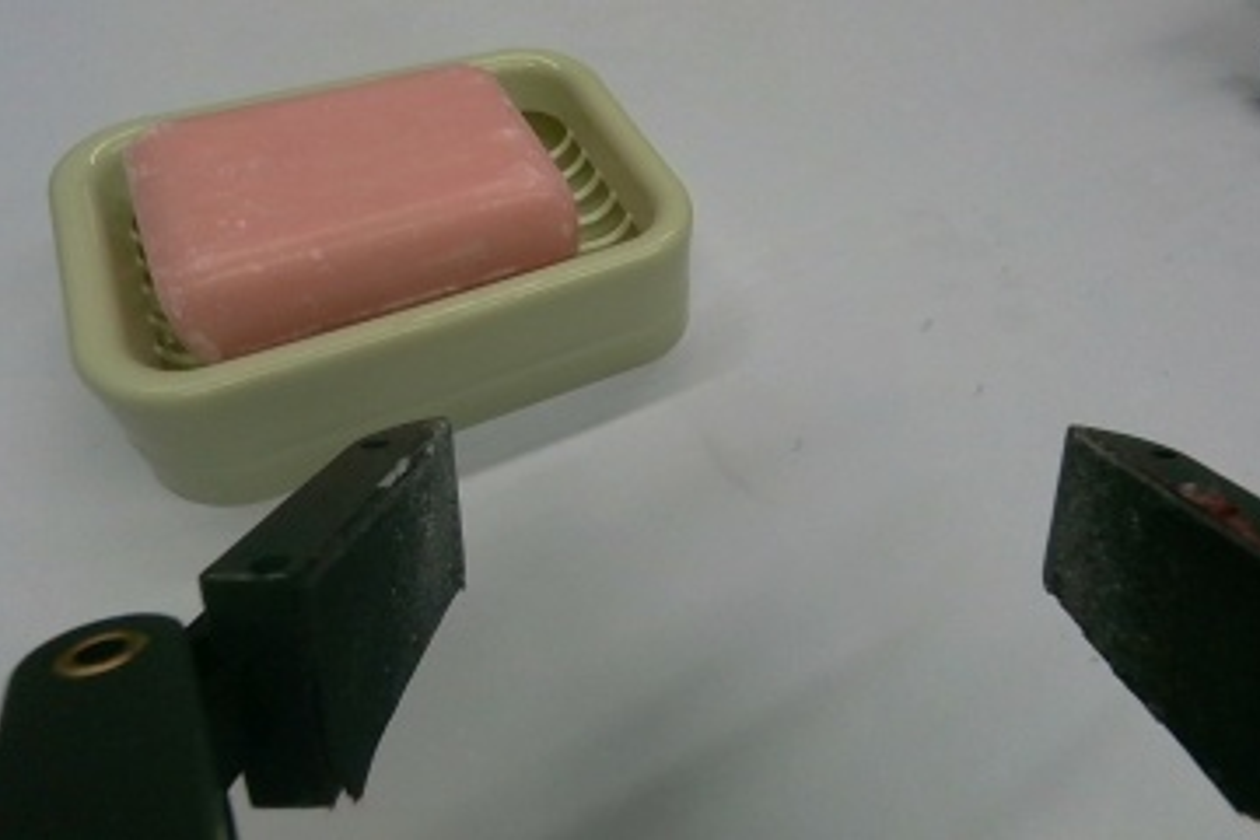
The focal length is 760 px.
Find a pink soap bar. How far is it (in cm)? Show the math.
Position in the image: (348, 201)
Endpoints: (145, 255), (536, 143)
Span in pixels = sqrt((536 - 145)**2 + (255 - 143)**2) = 407 px
Physical span ~ 7.3 cm
Distance = focal length * physical span / span in pixels = 760 * 7.3 / 407 = 13.6 cm
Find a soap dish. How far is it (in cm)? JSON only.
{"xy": [239, 425], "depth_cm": 13.6}
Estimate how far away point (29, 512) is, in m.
0.15
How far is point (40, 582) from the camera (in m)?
0.14
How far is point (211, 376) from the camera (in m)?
0.13
